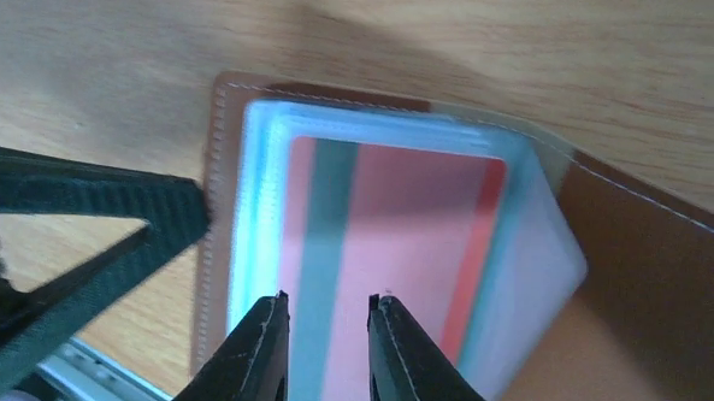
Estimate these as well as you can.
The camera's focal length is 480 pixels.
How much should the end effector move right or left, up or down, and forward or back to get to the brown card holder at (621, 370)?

0.078 m to the right, 0.035 m down, 0.017 m forward.

